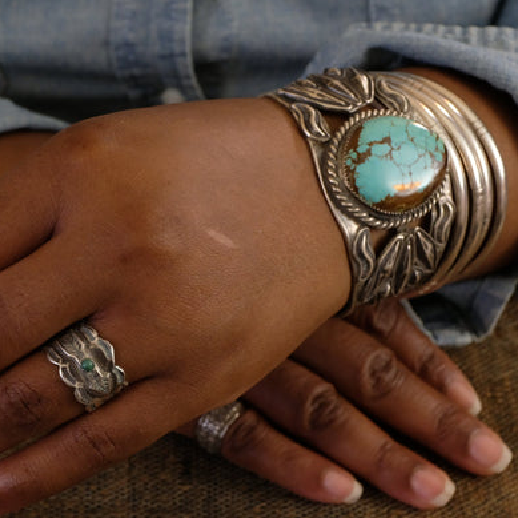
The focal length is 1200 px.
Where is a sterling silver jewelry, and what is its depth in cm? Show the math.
Pixel: (401, 177)
Edge pixels: (334, 68), (454, 276)
Apparent size = sqrt((454 - 334)^2 + (276 - 68)^2) = 240 px
True size: about 6.7 cm
Distance = focal length * true size / apparent size = 1200 * 6.7 / 240 = 33.5 cm
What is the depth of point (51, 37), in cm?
43.8
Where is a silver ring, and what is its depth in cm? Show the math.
Pixel: (87, 365)
Edge pixels: (64, 332), (109, 398)
Apparent size = sqrt((109 - 64)^2 + (398 - 332)^2) = 80 px
True size: about 2.1 cm
Distance = focal length * true size / apparent size = 1200 * 2.1 / 80 = 31.5 cm
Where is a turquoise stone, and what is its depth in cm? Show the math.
Pixel: (393, 163)
Edge pixels: (342, 151), (444, 173)
Apparent size = sqrt((444 - 342)^2 + (173 - 151)^2) = 104 px
True size: about 2.8 cm
Distance = focal length * true size / apparent size = 1200 * 2.8 / 104 = 32.3 cm
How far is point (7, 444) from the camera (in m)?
0.315
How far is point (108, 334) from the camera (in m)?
0.304
